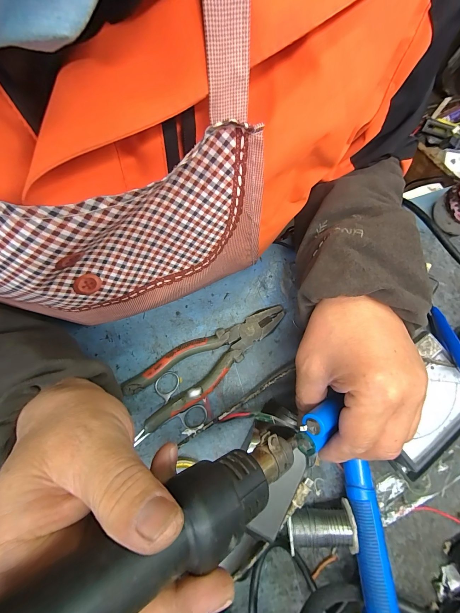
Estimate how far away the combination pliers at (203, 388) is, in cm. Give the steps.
Opposite edges: (137, 439), (282, 307)
True span across the line of sight ≈ 22.0 cm
Span in the image = sqrt((282 - 137)^2 + (439 - 307)^2) = 196 px
Focal length ≈ 270 px
Distance = focal length * true span / span in the image = 270 * 22.0 / 196 = 30.3 cm
